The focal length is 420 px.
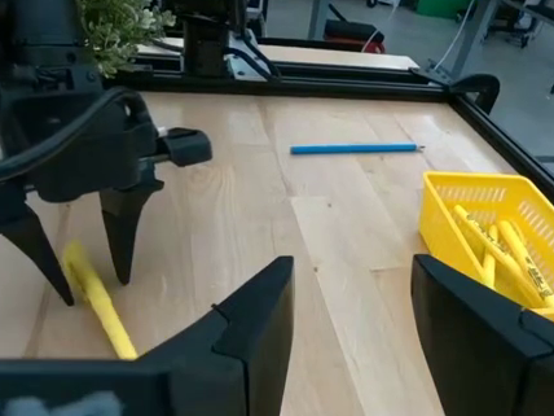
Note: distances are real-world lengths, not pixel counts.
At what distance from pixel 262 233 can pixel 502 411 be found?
0.305m

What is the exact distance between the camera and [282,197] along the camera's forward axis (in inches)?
15.84

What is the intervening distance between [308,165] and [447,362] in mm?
377

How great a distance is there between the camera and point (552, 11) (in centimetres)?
338.0

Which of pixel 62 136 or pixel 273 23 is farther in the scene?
pixel 273 23

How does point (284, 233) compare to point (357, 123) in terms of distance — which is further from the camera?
point (357, 123)

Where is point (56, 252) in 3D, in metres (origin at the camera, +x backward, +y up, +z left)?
(-0.323, -0.032, 0.163)

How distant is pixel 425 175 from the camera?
0.360 m

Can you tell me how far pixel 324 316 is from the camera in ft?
0.998

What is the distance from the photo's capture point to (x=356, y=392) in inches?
10.38

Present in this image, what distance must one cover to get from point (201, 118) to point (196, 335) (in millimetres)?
455

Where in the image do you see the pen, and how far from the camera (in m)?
(106, 309), 0.279 m

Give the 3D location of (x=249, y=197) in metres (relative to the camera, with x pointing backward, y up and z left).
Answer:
(-0.396, 0.010, 0.025)

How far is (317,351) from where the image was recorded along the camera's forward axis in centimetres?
28.2

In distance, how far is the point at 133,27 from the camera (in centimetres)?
34.6

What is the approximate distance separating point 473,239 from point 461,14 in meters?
4.777

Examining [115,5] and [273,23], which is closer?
[115,5]

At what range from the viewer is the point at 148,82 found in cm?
52.4
